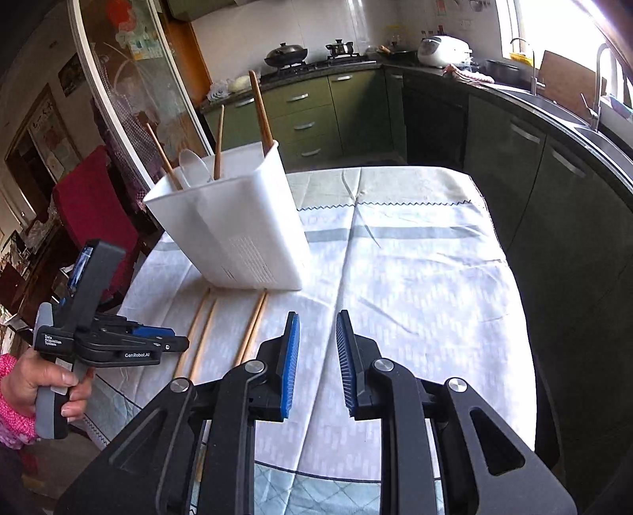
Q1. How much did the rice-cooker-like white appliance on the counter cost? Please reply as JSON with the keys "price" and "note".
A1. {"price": null, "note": "The price can't be told from the photo."}

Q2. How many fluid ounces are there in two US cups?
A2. Two US cups hold 16 US fluid ounces.

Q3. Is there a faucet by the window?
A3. Yes, there is.

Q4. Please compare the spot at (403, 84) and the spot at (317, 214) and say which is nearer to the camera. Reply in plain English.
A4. Of the spot at (403, 84) and the spot at (317, 214), the one in front from the camera's view is the spot at (317, 214).

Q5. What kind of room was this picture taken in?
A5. It was taken in a kitchen.

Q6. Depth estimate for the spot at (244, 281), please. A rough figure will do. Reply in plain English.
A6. The depth of the spot at (244, 281) is 283 mm.

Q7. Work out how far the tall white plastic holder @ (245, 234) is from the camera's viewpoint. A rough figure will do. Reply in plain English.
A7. The camera is separated from the tall white plastic holder @ (245, 234) by 214 mm.

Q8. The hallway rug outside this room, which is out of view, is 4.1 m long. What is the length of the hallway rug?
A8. The hallway rug is 4.1 m long.

